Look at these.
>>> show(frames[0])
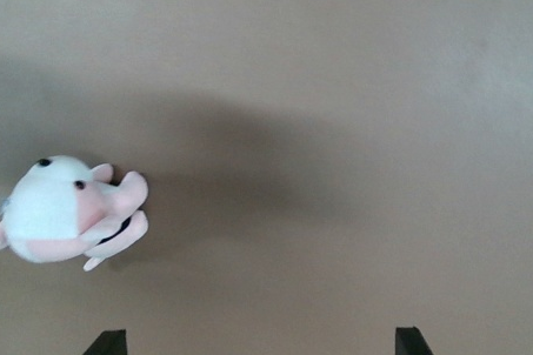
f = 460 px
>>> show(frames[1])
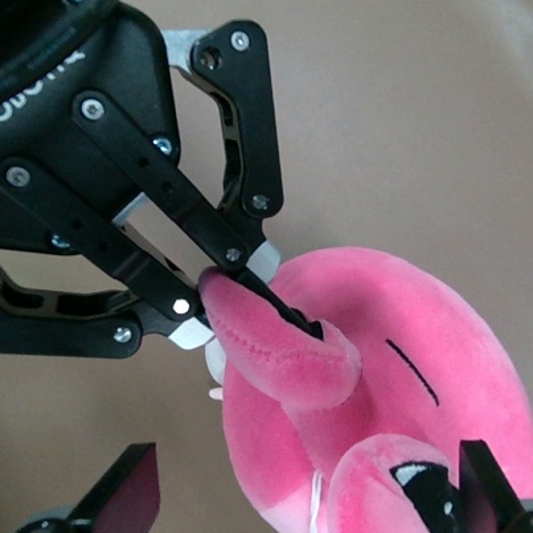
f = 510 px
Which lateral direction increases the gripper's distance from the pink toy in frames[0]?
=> Right.
